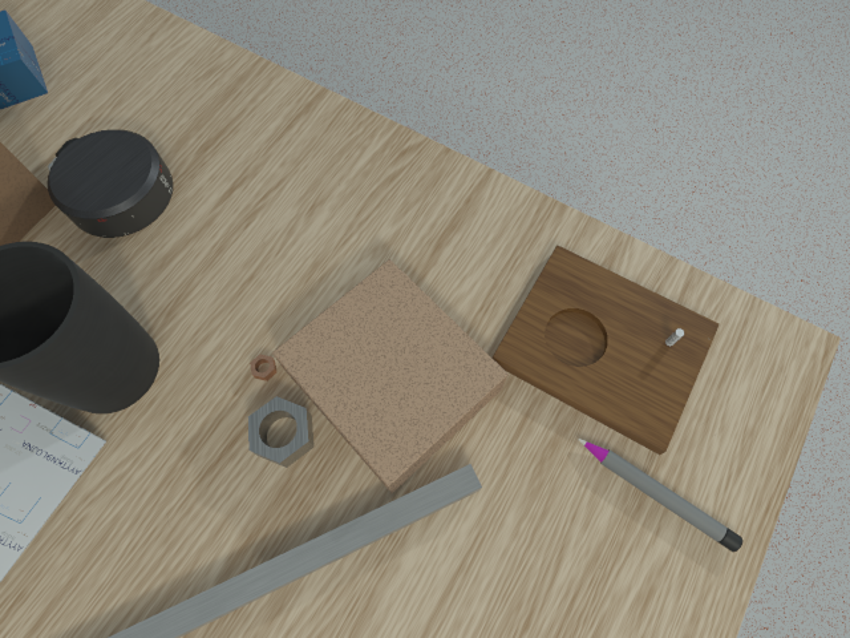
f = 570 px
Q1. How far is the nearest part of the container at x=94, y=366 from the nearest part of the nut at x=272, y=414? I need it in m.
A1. 0.080

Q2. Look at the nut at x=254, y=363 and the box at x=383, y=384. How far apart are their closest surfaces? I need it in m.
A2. 0.005

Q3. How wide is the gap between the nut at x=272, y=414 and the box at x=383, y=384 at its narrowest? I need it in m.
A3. 0.006

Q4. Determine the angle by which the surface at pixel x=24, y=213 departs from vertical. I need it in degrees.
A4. 0

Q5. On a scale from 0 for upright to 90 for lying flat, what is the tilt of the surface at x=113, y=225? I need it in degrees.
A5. 0

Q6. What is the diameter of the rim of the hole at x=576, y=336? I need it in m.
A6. 0.045

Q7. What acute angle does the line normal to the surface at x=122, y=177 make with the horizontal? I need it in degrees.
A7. 90

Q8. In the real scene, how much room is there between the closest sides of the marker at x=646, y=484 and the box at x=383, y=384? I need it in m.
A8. 0.061

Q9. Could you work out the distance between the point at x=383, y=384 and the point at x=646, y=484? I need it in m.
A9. 0.182

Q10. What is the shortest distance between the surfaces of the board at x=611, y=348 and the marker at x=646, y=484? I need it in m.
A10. 0.016

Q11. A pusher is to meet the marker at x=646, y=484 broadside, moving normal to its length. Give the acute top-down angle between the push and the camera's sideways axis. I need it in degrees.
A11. 54

